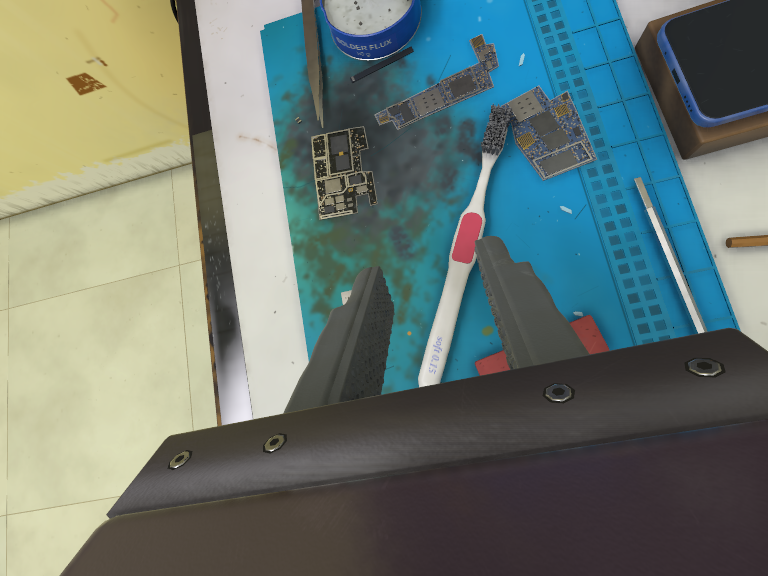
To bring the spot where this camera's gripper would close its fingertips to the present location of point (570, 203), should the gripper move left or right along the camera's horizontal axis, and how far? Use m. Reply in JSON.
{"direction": "right", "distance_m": 0.095}

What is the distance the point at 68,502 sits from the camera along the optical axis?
1.111 m

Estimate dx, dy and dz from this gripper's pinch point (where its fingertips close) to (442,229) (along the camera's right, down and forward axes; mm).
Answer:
(16, -33, 81)

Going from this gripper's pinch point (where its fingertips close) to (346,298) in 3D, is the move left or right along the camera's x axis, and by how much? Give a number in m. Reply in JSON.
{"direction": "left", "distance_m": 0.047}

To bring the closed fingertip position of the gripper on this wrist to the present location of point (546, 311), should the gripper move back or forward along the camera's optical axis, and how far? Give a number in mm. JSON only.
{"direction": "back", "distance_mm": 78}

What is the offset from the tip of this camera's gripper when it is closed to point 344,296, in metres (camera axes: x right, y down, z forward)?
(-0.048, 0.011, 0.084)

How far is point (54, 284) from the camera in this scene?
4.098 feet

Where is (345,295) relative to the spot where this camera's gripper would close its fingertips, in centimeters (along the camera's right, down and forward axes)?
(-4.8, 1.0, 8.4)

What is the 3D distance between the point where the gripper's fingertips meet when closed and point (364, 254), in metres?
0.096

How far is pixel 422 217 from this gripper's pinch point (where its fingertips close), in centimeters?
9.5

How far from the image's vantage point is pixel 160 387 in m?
1.121

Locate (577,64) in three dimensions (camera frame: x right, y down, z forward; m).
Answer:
(0.128, -0.148, 0.267)

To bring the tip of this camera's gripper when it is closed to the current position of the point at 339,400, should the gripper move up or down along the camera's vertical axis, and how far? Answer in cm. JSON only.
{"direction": "down", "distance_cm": 3.3}

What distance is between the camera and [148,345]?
115.1cm

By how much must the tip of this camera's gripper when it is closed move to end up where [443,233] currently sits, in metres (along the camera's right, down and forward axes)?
(0.017, -0.031, 0.080)

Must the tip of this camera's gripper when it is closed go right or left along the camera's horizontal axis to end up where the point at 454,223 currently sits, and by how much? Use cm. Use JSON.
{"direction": "right", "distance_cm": 2.4}

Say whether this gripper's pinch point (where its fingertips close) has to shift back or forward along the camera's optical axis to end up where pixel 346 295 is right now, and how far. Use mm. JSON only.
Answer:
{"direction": "forward", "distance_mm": 84}
